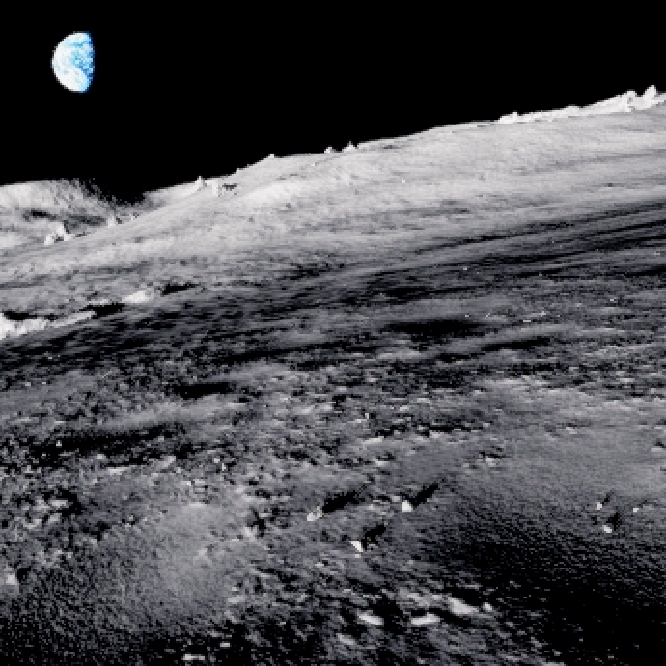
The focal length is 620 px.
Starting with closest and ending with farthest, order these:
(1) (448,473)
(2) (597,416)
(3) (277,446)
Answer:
1. (1) (448,473)
2. (2) (597,416)
3. (3) (277,446)

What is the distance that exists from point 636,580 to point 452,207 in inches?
2014

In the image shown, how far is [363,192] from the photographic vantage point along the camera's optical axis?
6802 centimetres

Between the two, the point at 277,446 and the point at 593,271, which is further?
the point at 593,271

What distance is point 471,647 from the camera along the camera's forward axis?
1401mm

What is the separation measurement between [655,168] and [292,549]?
5504cm

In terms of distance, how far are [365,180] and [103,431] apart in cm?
7079

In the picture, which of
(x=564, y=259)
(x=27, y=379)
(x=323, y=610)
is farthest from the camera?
(x=564, y=259)

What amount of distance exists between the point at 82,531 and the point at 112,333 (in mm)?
12048

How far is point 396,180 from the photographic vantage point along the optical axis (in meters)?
68.9

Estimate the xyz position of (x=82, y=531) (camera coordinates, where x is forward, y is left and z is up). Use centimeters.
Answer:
(259, 93, -72)

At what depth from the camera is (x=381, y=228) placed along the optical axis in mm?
47449

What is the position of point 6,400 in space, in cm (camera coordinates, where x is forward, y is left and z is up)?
(646, 311, -59)

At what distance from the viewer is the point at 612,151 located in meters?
60.6

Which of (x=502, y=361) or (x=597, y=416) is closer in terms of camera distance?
(x=597, y=416)

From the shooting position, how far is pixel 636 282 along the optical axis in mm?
5352

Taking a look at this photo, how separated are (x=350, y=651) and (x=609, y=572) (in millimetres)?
626

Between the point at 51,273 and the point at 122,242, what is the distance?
14.6 metres

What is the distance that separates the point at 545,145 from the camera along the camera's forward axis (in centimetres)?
6923

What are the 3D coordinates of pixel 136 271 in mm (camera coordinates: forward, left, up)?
(50460, 15409, 5217)

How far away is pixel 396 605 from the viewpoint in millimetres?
1615

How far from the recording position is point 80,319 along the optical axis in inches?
1076

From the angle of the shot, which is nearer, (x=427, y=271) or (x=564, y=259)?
(x=564, y=259)
